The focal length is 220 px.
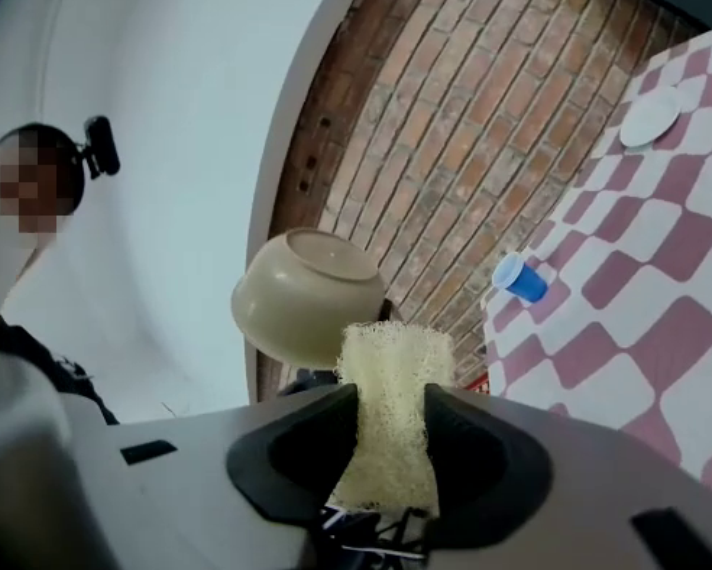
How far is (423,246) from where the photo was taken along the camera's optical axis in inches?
22.97

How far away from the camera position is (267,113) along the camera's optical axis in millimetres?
438

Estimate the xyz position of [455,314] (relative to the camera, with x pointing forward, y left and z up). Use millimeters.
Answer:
(640, -309, -95)

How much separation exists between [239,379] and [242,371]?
0.150 metres

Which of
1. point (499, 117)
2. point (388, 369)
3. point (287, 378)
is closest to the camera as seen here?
point (388, 369)

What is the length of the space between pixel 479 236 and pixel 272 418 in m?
0.581

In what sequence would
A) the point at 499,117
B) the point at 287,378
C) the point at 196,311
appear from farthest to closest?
the point at 287,378
the point at 196,311
the point at 499,117

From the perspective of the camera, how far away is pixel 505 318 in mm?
400

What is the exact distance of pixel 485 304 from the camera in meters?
0.529

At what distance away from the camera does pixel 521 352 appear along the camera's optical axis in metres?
0.302

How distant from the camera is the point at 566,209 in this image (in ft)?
1.099

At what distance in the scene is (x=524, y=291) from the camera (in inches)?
12.62

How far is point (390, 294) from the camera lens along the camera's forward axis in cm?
70.7

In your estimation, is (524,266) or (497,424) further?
(524,266)

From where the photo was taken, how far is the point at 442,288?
0.618 meters

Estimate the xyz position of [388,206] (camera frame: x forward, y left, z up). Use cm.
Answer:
(57.3, -8.6, 21.6)

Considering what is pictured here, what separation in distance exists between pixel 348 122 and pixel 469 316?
66.6 cm

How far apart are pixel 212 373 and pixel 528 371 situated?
1912 millimetres

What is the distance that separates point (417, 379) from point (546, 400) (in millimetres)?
248

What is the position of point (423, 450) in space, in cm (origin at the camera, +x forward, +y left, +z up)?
(9.2, -3.1, -8.4)

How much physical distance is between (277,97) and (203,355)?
157.0 cm

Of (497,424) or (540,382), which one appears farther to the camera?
(540,382)

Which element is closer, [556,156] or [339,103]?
[556,156]
